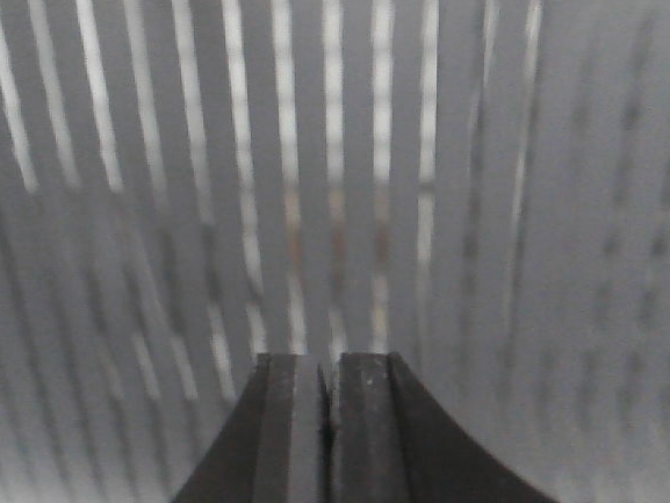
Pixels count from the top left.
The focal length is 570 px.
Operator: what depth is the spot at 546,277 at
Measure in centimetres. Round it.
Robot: 21 centimetres
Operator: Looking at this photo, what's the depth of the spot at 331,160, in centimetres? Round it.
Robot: 20 centimetres
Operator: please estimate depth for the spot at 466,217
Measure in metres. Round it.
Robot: 0.20 metres
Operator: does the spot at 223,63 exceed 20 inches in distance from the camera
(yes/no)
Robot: No
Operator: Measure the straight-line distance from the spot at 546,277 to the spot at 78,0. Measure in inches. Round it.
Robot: 7 inches
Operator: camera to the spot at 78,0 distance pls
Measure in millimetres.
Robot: 185 millimetres
